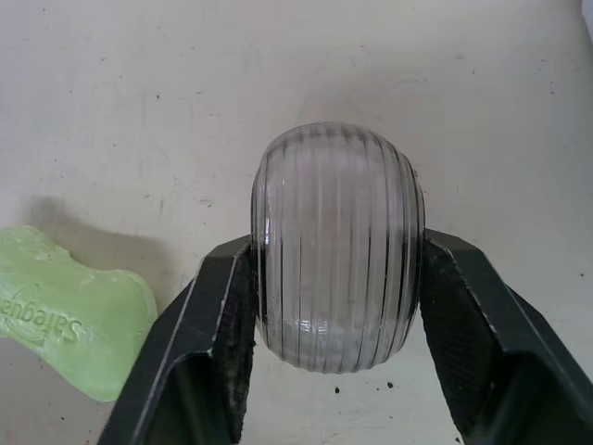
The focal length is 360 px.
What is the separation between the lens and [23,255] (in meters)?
0.140

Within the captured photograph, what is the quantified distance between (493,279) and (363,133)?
1.84 inches

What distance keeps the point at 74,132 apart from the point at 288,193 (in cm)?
12.6

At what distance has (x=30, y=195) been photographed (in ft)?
0.515

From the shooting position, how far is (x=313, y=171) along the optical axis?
0.275 feet

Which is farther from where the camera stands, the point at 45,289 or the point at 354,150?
the point at 45,289

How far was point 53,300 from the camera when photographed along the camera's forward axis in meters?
0.132

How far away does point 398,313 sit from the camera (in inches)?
3.42

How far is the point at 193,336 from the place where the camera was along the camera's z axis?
6.1 centimetres

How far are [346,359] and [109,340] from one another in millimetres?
91

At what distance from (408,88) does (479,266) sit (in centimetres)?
8.8

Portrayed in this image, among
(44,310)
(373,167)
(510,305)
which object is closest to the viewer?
(510,305)

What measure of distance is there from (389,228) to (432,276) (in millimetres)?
14

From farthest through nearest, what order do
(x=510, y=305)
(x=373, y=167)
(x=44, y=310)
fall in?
(x=44, y=310)
(x=373, y=167)
(x=510, y=305)

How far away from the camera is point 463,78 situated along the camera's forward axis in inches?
5.20

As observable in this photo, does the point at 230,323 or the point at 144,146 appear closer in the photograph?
the point at 230,323

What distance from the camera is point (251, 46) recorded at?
0.149 meters

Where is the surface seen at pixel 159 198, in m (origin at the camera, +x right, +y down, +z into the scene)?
(-0.056, -0.009, 0.146)

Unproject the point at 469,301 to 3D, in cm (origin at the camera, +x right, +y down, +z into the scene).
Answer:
(3.1, 1.5, 6.5)

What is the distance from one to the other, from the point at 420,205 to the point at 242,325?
0.052 m

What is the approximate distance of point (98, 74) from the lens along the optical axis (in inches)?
6.24

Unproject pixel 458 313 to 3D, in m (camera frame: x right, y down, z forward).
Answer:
(0.031, 0.018, 0.068)

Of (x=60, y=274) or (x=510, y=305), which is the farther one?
(x=60, y=274)
